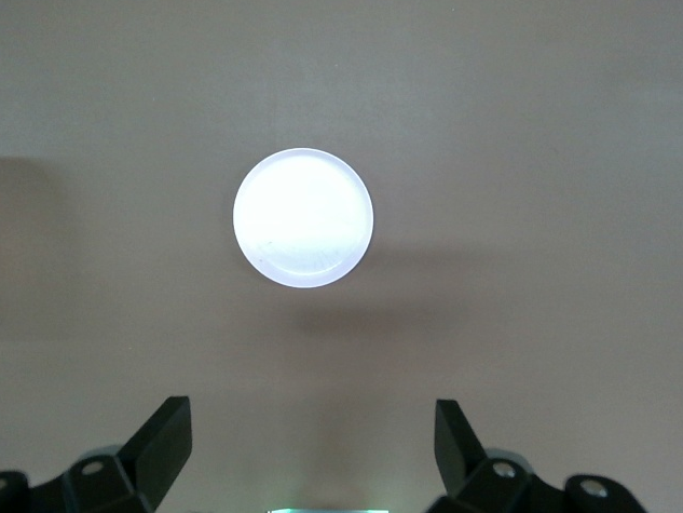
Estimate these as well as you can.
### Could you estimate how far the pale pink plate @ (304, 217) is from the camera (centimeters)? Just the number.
56.2

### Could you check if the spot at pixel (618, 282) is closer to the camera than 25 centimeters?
no

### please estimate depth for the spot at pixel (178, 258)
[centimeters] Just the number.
58.1

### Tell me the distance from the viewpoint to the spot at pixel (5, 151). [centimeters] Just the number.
55.4

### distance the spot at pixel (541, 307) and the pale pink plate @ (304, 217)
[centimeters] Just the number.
35.7

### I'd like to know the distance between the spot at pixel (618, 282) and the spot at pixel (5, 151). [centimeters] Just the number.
85.6

